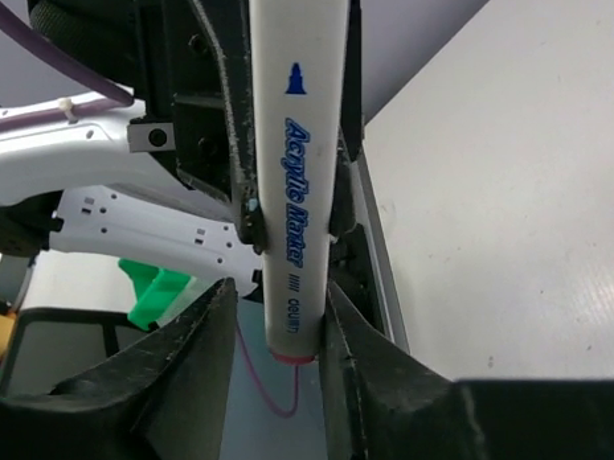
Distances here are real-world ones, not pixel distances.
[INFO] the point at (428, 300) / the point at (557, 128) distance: 20.1 centimeters.
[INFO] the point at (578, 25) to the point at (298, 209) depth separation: 39.5 centimeters.
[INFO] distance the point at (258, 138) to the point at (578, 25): 51.2 centimeters.
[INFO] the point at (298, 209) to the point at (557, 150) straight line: 43.7 centimeters.
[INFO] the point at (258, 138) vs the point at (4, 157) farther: The point at (4, 157).
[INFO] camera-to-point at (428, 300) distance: 53.0 centimeters.
